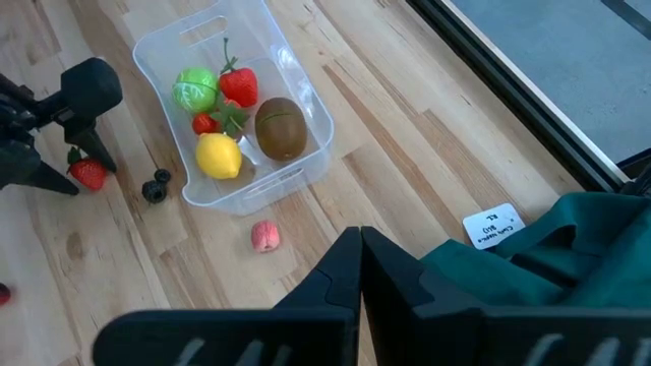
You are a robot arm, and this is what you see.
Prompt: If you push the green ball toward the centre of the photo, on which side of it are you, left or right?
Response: Left.

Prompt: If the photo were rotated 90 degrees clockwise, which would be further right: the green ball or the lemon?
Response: The green ball.

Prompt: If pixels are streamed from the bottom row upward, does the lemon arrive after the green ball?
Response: No.

